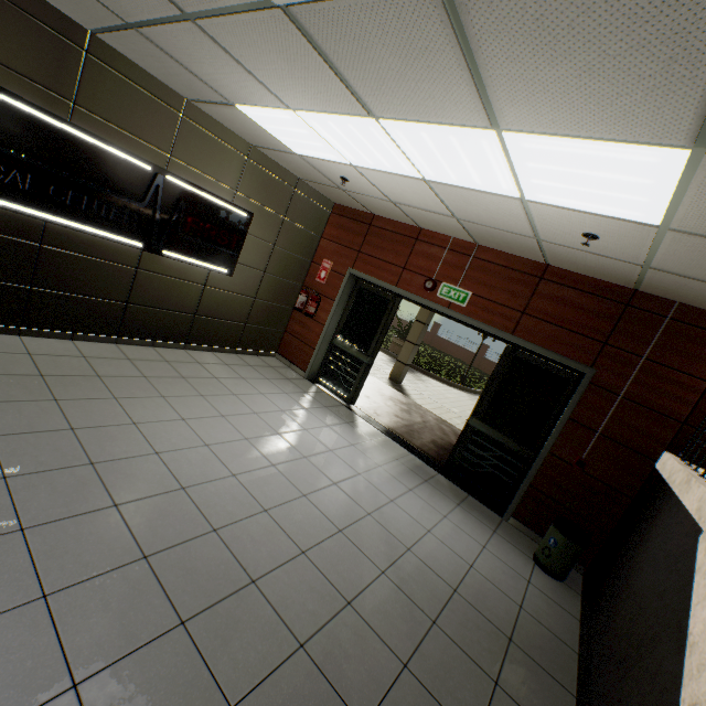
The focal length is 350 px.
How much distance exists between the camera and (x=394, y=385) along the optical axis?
11922mm

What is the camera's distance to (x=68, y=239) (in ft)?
13.3

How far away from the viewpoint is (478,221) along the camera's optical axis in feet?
13.5

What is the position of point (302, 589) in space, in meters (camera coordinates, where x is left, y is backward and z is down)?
(0.35, -2.49, 1.67)

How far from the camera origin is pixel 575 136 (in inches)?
76.9

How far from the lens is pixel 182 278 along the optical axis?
524cm

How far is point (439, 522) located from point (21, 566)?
3.58 metres

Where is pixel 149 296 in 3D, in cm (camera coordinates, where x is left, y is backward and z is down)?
(288, -500, -80)

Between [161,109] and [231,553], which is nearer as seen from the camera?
[231,553]

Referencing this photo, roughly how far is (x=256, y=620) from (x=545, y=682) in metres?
2.19

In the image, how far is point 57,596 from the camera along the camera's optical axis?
6.09 ft

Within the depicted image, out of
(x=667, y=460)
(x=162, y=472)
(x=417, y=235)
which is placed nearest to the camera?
(x=162, y=472)

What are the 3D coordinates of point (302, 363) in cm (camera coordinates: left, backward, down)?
(99, -696, 21)

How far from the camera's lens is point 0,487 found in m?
2.29

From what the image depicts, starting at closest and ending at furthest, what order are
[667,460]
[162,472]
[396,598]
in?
1. [396,598]
2. [162,472]
3. [667,460]

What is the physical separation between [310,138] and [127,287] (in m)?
3.09

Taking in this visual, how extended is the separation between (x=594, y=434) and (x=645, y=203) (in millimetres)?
2955

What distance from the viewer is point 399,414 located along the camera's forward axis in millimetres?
7160

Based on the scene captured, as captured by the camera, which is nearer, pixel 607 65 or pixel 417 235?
pixel 607 65

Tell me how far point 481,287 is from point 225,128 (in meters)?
4.17

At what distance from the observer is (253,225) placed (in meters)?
5.72

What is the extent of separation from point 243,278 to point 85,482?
13.4 ft

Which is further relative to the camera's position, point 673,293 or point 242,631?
point 673,293
